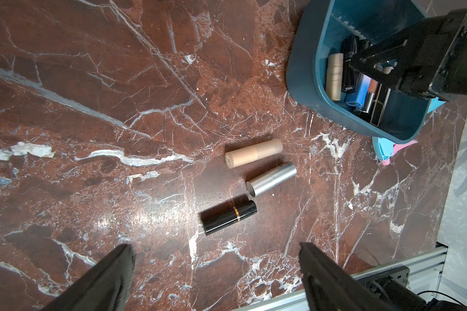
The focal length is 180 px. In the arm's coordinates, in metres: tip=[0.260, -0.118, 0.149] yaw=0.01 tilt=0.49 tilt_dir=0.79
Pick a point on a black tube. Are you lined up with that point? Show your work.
Black tube: at (236, 214)
Where the gripper would land: (175, 180)
Error right in the picture ≈ 0.078 m
Error up in the picture ≈ -0.047 m
Picture right, in the arm's axes = (cos(yaw), sin(yaw)) = (cos(0.01), sin(0.01)) = (1.000, 0.010)
Picture up, in the arm's axes = (-sin(yaw), cos(yaw)) = (-0.010, 1.000)
Move = error right × picture right + error up × picture up = 0.078 × (1.000, 0.010) + (-0.047) × (-0.010, 1.000) = (0.078, -0.046) m
Target = tip + move = (0.260, -0.118) + (0.078, -0.046) = (0.338, -0.164) m
Length of the move = √(0.078² + (-0.046)²) = 0.091 m
Lined up (within 0.02 m)? 0.091 ≥ 0.02, so no
